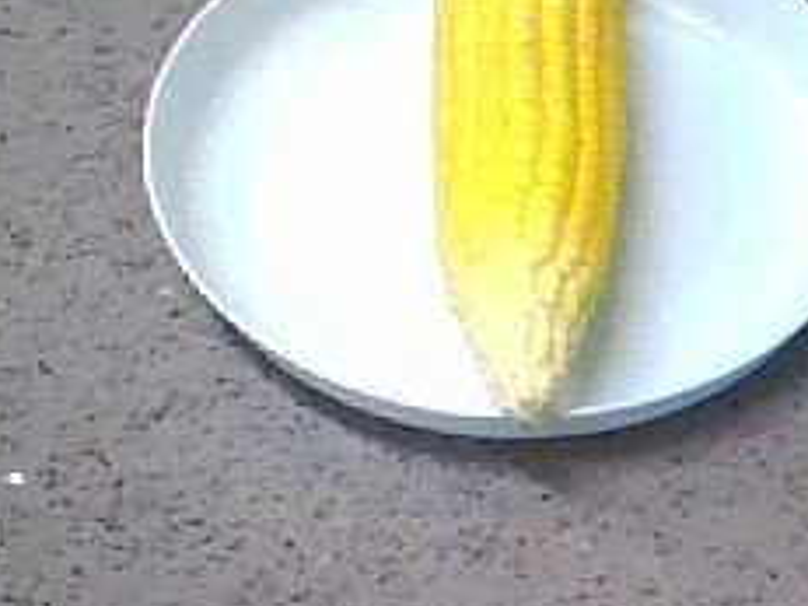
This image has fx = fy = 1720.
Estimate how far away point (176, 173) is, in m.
0.429
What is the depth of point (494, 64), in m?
0.402
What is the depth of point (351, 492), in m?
0.391
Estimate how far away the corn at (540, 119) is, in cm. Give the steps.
Physical size ≈ 4.4 cm
Edge pixels: (435, 119), (624, 119)
Size in the image = 624 − 435 = 189 px
Depth = focal length × physical size / size in the image = 1720 × 4.4 / 189 = 40.0 cm
